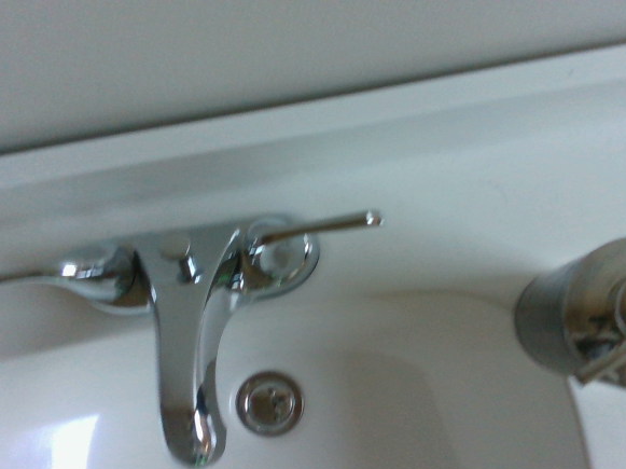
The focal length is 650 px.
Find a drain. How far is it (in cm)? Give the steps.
Pixel: (269, 398)
Opposite edges: (246, 380), (292, 426)
Apparent span = √((292 - 246)² + (426 - 380)²) = 65 px
Actual span ≈ 3.7 cm
Depth = focal length · actual span / apparent span = 650 · 3.7 / 65 = 37.0 cm
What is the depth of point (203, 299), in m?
0.337
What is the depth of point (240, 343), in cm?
38.1
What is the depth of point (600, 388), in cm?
36.7
